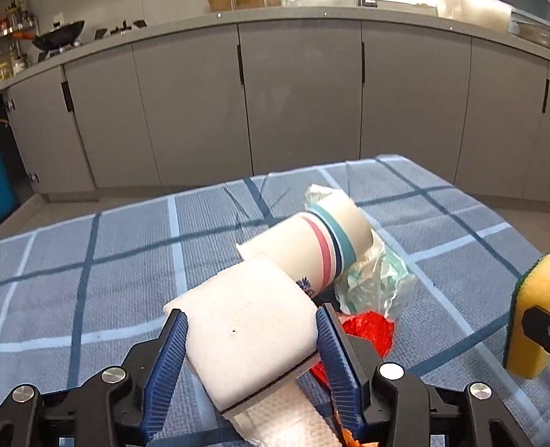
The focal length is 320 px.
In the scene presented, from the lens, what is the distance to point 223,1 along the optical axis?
4.121ft

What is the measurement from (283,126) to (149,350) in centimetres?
115.8

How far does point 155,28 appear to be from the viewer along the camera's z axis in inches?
38.08

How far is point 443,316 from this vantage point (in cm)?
23.4

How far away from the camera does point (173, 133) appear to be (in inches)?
48.28

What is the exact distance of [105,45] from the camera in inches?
39.67

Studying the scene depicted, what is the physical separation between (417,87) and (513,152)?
54.7 cm

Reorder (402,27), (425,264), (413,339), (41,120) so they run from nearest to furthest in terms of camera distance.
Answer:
(413,339) < (425,264) < (402,27) < (41,120)

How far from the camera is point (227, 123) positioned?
1184mm

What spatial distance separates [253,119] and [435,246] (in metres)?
0.983

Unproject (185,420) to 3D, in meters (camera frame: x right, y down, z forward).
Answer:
(-0.055, 0.126, 0.170)

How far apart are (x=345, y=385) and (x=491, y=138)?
136.9 cm

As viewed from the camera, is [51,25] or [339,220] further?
[51,25]

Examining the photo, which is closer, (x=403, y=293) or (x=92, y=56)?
(x=403, y=293)

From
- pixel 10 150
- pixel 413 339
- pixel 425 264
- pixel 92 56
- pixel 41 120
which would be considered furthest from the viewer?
pixel 10 150

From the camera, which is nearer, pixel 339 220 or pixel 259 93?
pixel 339 220

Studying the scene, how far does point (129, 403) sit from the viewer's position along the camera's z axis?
63 millimetres

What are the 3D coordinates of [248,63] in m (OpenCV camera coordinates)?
(-0.087, -0.575, 1.041)

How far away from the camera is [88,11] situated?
1.369m

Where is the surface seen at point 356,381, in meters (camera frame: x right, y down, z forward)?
(0.022, 0.041, 0.074)

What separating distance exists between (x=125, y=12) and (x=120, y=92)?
747mm

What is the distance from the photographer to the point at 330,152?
3.949 ft

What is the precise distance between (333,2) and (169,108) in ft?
3.224
